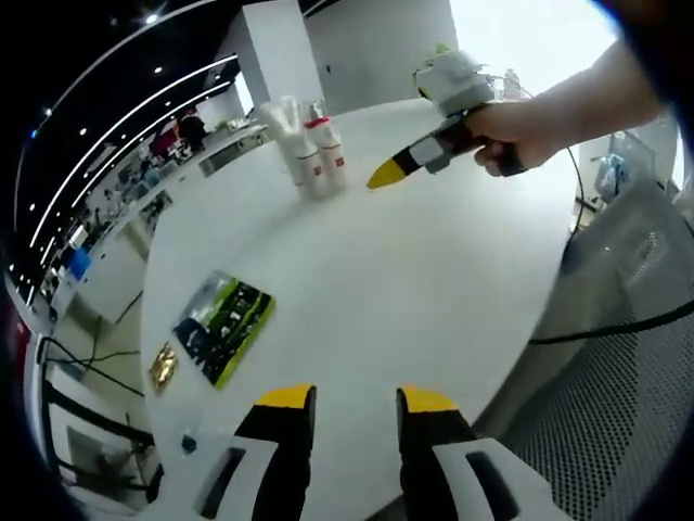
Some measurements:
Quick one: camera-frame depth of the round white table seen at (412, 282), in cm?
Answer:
21.9 cm.
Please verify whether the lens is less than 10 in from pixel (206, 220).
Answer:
No.
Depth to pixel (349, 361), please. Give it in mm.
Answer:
182 mm.
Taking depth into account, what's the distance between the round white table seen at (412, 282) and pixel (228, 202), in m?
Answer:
0.489 m.
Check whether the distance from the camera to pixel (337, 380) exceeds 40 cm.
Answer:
No.
